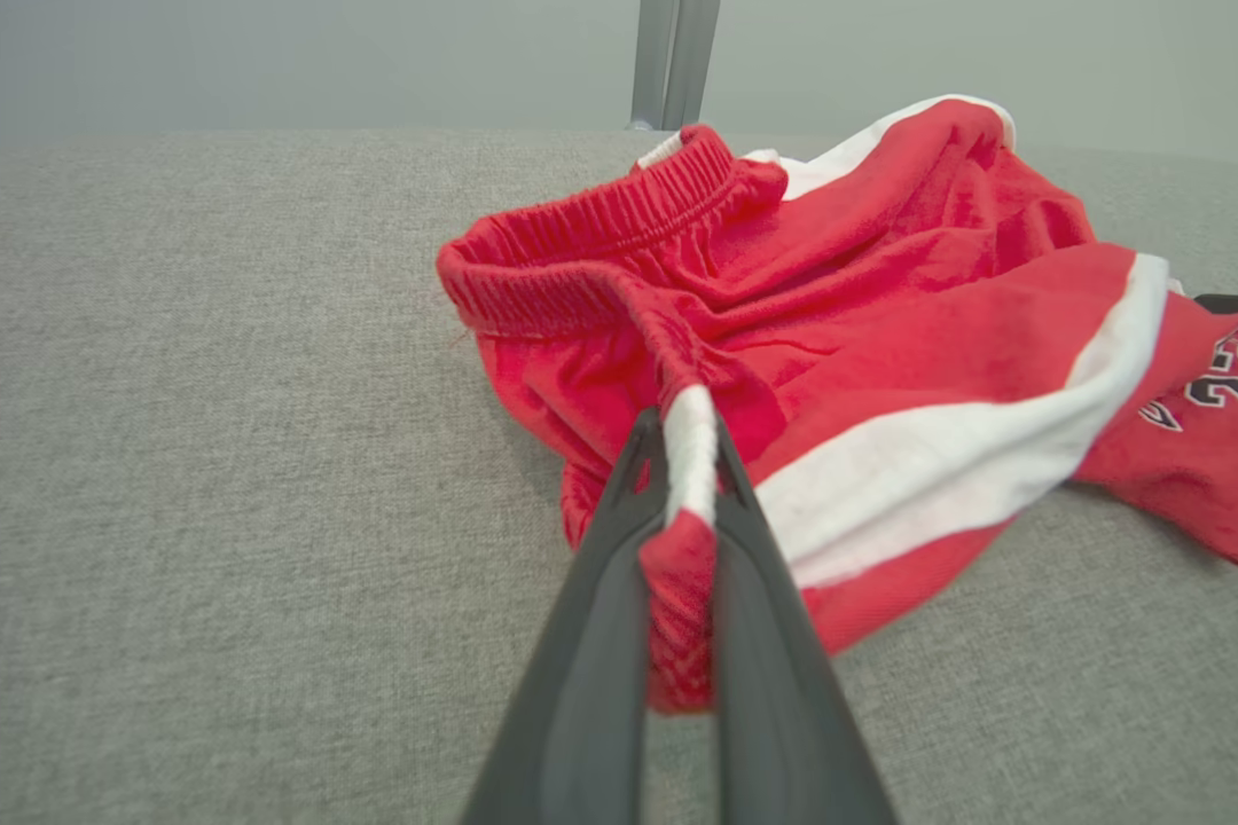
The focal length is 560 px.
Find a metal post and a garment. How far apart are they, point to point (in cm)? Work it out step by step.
Metal post: at (682, 61), depth ≈ 55.1 cm
Garment: at (902, 287), depth ≈ 18.4 cm
Offset across the image ≈ 29.9 cm
Depth offset = 55.1 - 18.4 = 36.7 cm
Straight-line distance = √(offset across the image² + depth offset²) = √(29.9² + 36.7²) = 47.3 cm
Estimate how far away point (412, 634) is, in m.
0.116
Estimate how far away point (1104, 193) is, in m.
0.323
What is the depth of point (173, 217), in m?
0.196
